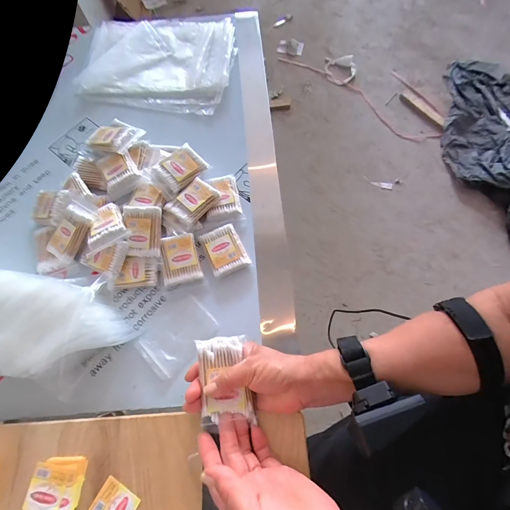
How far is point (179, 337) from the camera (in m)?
0.405
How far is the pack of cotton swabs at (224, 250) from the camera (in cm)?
43.8
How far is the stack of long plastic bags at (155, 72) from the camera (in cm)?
58.2
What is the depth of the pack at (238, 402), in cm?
31.6
